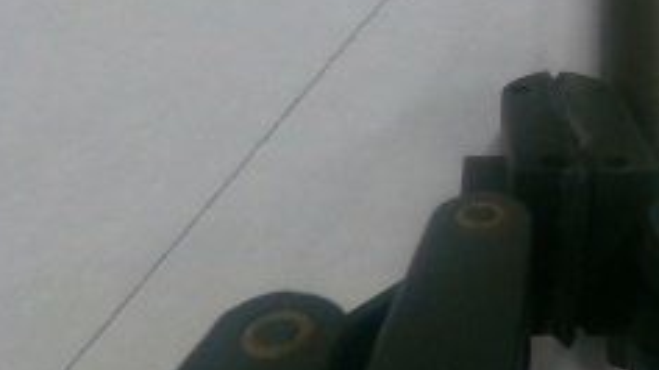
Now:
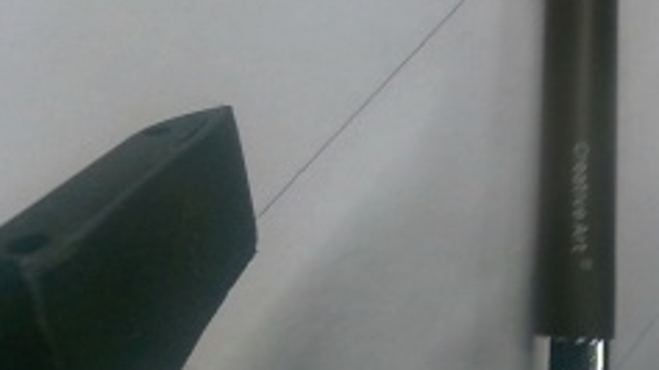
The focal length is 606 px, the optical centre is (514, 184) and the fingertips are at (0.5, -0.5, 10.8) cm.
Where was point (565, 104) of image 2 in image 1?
[647, 31]
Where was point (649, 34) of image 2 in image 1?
out of view
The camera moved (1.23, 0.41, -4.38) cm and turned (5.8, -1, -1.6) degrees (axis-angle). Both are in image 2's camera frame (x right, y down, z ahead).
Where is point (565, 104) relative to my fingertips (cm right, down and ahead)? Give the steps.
Same point in image 1: (647, 31)
Lens distortion: small
With the camera's turn undone = (647, 31) rotated by (-5.8, 1, 1.6) degrees = (659, 98)
Parallax in x = 659 - 565 = 94 px
Pixels from centre = 659 - 514 = 145 px
Depth = (focal length · move right - pixels from centre · move ahead) / parallax = (606 · 1.23 - 145 · (-4.38)) / 94 = (745.38 - (-635.1)) / 94 = 1380.48 / 94 = 14.7 cm
Right of the camera = (x - centre x) · depth / focal length = (565 - 514) · 14.7 / 606 = 1.2 cm
Down from the camera = (y - centre y) · depth / focal length = (104 - 184) · 14.7 / 606 = -1.9 cm
From the fingertips = (right, down, depth) - fingertips = (1.2, -1.9, 14.7) - (0.5, -0.5, 10.8) = (0.7, -1.4, 3.9) cm
Is that point where the fingertips would close? no
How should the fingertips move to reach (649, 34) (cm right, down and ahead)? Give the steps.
Same point in image 1: out of view, so can't triangulate
Depth ≈ 16.7 cm
Right of the camera = (x - centre x) · depth / focal length = (649 - 514) · 16.7 / 606 = 3.7 cm
Down from the camera = (y - centre y) · depth / focal length = (34 - 184) · 16.7 / 606 = -4.1 cm
From the fingertips = (right, down, depth) - fingertips = (3.7, -4.1, 16.7) - (0.5, -0.5, 10.8) = (3.2, -3.6, 5.9) cm
Is that point where the fingertips would close? no
